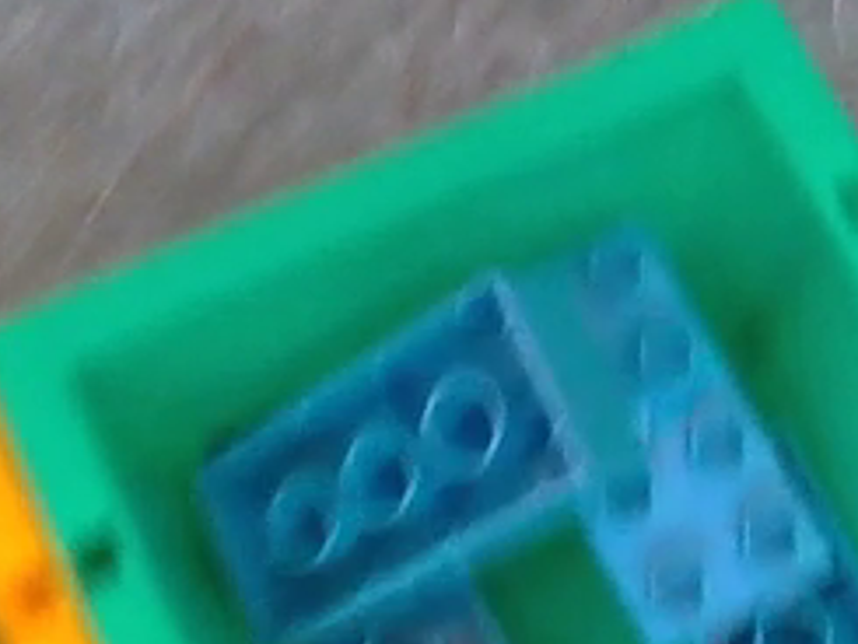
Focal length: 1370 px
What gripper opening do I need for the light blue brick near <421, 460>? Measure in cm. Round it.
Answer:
3 centimetres
